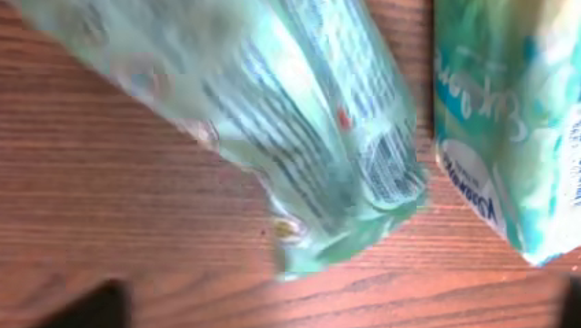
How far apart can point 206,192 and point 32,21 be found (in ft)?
0.252

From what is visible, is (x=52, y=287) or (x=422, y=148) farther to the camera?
(x=52, y=287)

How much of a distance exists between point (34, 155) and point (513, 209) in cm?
15.4

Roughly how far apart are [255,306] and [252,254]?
34 mm

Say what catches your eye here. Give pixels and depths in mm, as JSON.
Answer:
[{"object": "green packet", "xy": [245, 77], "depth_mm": 110}, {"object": "tissue pack", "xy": [535, 91], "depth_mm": 89}]

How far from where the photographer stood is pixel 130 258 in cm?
19.0

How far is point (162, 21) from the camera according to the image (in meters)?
0.106

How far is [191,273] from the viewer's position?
0.195m

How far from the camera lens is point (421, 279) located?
19.6 cm

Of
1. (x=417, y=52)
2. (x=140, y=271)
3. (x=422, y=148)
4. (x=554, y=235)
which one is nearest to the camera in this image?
(x=554, y=235)

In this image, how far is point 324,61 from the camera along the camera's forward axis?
0.352ft

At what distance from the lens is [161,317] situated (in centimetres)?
21.2

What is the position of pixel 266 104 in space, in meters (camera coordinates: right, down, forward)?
(-0.006, -0.015, 0.114)

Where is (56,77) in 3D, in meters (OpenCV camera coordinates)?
(-0.072, -0.027, 0.144)

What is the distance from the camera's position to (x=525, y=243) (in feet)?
0.357

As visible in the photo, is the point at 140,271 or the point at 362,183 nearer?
the point at 362,183

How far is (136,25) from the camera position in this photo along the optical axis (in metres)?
0.107

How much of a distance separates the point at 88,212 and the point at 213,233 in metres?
0.047
